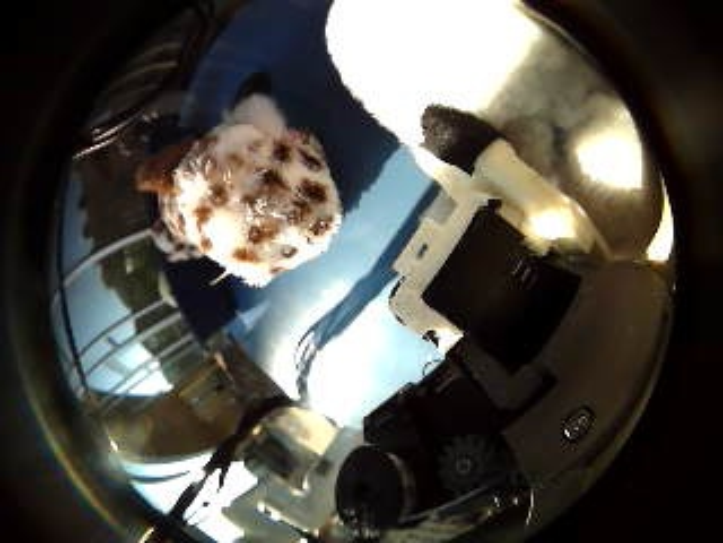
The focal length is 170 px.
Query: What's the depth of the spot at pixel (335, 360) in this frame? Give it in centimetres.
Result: 18.2 centimetres
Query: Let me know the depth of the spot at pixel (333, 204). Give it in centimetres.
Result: 8.0 centimetres
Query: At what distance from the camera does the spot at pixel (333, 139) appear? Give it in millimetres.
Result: 93 millimetres
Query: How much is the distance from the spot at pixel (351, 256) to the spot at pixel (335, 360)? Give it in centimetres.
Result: 13.3 centimetres
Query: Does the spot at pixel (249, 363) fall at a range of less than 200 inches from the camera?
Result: yes
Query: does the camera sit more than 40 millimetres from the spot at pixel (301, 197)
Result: yes
